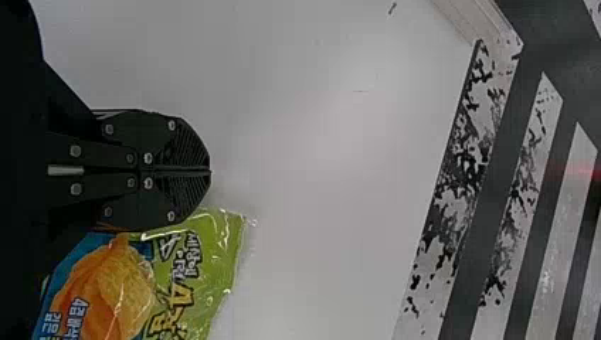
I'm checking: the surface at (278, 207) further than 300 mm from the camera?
no
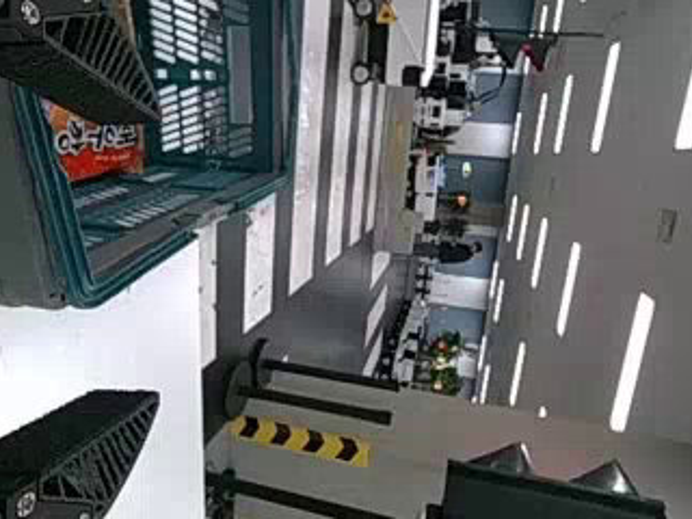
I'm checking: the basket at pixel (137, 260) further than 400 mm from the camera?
no
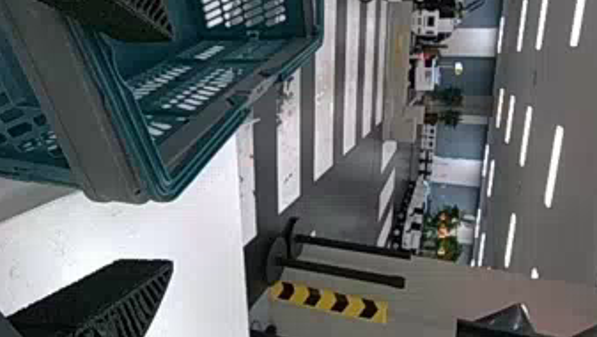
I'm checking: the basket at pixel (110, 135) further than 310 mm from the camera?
no
